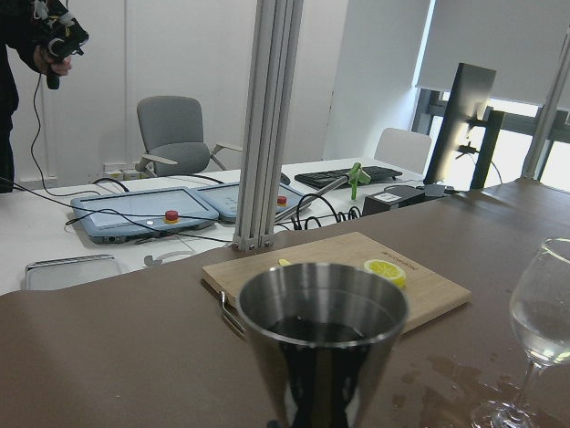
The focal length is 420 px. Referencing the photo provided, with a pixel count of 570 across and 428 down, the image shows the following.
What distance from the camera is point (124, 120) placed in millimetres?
2524

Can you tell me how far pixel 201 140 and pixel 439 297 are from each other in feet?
6.837

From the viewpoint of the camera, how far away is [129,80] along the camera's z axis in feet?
8.073

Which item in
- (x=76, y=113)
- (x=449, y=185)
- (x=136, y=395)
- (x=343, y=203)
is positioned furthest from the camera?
(x=76, y=113)

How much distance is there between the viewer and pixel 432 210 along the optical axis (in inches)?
40.78

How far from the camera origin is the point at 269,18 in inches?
22.39

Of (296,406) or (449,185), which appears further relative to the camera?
(449,185)

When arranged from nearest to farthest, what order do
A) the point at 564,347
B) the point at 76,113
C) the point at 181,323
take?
the point at 564,347 < the point at 181,323 < the point at 76,113

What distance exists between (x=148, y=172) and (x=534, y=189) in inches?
64.55

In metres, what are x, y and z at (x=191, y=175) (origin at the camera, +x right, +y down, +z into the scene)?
(-0.309, -0.127, 1.409)

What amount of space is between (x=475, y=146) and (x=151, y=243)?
106.1 cm

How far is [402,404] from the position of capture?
16.99 inches

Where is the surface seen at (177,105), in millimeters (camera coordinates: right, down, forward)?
(-581, -586, 2291)

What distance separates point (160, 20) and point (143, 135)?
775 mm

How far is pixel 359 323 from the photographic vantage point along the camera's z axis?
18.8 cm

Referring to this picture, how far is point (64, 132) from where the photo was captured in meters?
2.334

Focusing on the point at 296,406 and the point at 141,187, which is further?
the point at 141,187

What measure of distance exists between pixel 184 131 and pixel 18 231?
1.552 m

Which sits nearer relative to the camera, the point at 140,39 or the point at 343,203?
the point at 343,203

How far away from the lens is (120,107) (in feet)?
8.151

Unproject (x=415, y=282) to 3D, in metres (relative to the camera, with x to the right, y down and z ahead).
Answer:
(0.198, 0.104, 0.645)

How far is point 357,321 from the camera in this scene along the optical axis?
188 mm

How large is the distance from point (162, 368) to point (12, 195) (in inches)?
34.48
